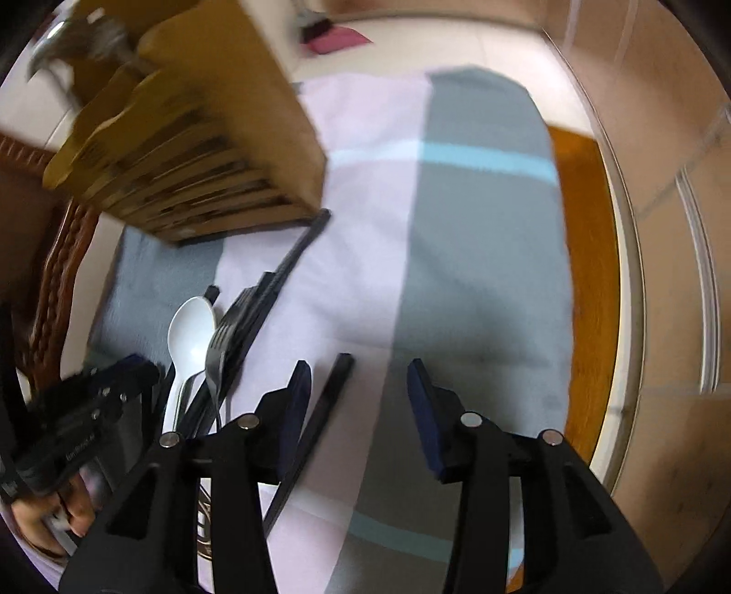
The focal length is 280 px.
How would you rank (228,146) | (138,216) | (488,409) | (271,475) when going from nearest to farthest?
(271,475), (228,146), (488,409), (138,216)

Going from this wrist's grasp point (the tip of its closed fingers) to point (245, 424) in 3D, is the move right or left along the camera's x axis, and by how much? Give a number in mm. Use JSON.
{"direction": "left", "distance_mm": 37}

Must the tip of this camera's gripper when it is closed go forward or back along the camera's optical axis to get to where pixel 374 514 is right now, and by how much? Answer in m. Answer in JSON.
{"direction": "back", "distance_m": 0.025}

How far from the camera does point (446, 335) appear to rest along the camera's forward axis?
4.63 inches

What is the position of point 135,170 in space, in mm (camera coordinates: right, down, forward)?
(-101, -56, 85)

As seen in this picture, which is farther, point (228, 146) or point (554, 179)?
point (554, 179)

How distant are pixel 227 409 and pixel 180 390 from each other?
0.124 feet

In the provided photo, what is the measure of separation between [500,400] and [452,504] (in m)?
0.053

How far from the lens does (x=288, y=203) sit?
0.128 metres

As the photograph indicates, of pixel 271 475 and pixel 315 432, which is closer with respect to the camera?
pixel 271 475

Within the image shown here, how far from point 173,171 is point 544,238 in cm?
17.0

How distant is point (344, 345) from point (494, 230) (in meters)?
0.089

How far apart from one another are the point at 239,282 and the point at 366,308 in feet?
0.271

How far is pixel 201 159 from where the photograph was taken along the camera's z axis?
0.289ft

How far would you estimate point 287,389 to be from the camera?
9.6 centimetres

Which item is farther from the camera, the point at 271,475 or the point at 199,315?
the point at 199,315

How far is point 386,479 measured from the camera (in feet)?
0.356

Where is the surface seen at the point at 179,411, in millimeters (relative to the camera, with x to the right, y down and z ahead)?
(-118, 75, 143)

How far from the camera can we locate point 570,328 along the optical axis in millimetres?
100

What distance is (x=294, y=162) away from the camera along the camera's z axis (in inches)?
4.78

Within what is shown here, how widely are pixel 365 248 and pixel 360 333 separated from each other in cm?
4.2

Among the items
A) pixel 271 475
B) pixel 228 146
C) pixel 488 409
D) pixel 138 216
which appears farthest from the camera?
pixel 138 216

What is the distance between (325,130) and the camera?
0.564ft

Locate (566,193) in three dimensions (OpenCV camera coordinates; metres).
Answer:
(0.120, -0.060, 0.125)

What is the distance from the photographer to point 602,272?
111 mm

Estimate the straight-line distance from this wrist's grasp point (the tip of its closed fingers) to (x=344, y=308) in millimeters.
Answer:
33

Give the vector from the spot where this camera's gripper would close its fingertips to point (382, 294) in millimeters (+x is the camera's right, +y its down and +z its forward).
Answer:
(8, -37, 2)
